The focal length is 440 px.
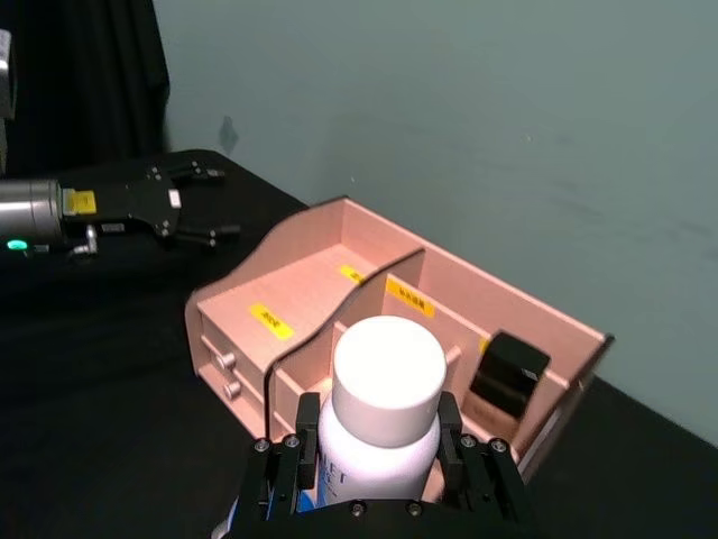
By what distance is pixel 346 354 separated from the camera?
0.435 feet

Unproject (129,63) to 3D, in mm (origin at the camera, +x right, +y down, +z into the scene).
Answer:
(-455, -414, 878)

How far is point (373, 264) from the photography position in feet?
1.493

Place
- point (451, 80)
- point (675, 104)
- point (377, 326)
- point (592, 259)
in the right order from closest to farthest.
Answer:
point (377, 326) → point (675, 104) → point (592, 259) → point (451, 80)

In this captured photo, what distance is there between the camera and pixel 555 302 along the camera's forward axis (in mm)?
495

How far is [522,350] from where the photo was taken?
0.905 feet

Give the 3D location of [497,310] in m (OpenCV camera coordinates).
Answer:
(0.117, 0.034, 0.366)

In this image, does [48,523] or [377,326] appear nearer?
[377,326]

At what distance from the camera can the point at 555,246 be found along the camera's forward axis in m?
0.472

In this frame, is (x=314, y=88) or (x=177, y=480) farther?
(x=314, y=88)

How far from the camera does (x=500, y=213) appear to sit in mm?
503

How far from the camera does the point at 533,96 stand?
1.423ft

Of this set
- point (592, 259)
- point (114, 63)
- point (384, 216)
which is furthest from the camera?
point (114, 63)

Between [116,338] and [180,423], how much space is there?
0.438 feet

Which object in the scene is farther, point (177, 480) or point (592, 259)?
point (592, 259)

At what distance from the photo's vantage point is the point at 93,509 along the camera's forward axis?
312 mm

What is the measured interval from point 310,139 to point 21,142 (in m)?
0.680

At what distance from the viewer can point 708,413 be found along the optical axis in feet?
1.395

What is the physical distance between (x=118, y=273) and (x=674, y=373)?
0.620m

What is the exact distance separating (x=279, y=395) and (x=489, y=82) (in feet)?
1.226

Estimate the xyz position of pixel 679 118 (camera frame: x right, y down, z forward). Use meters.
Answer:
(0.266, -0.124, 0.360)

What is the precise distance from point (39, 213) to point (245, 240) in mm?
288

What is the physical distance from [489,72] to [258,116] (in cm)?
43.6
